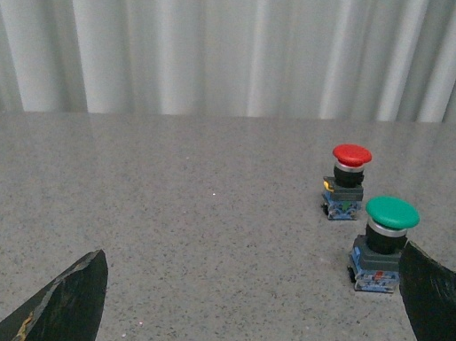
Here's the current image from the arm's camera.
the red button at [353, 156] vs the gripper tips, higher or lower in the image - higher
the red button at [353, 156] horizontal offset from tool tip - right: 127 millimetres
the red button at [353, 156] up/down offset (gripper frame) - down: 83 millimetres
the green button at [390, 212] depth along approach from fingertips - 137 millimetres
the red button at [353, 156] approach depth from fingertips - 236 millimetres
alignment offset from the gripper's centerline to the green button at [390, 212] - right: 121 millimetres; down: 82 millimetres
